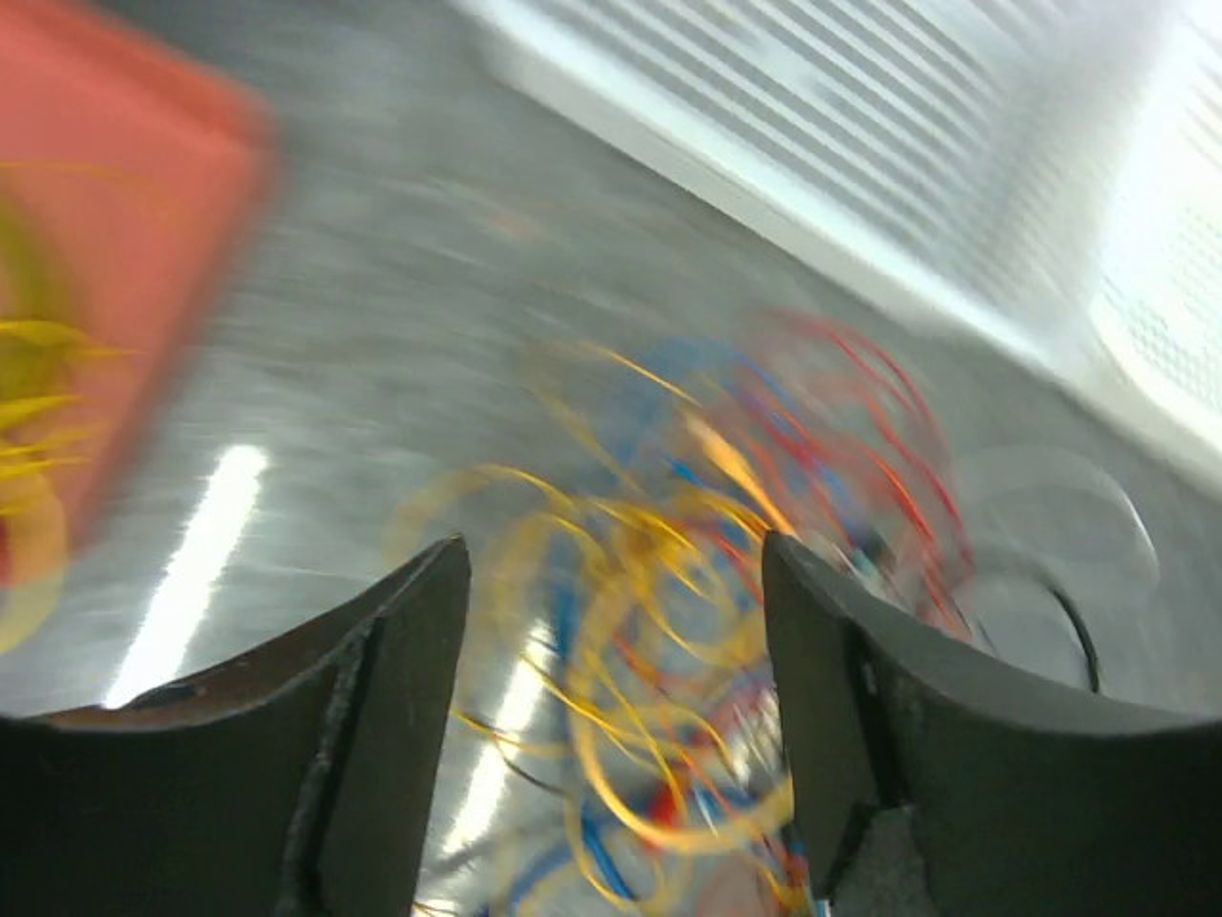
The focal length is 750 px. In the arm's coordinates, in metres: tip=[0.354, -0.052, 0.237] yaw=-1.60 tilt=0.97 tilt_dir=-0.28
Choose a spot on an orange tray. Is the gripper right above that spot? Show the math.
Orange tray: pixel (134, 153)
Where the gripper would land: (460, 520)
Error right in the image ≈ -0.140 m
Error up in the image ≈ 0.157 m
Image right, in the arm's axes = (cos(yaw), sin(yaw)) = (cos(-1.60), sin(-1.60)) = (-0.029, -1.000)
Image up, in the arm's axes = (-sin(yaw), cos(yaw)) = (1.000, -0.029)
Move = error right * image right + error up * image up = -0.140 * (-0.029, -1.000) + 0.157 * (1.000, -0.029) = (0.161, 0.135) m
Target = tip + move = (0.354, -0.052) + (0.161, 0.135) = (0.515, 0.083) m
Distance to move = sqrt(0.161^2 + 0.135^2) = 0.210 m
Lined up (within 0.02 m)? 0.210 >= 0.02, so no
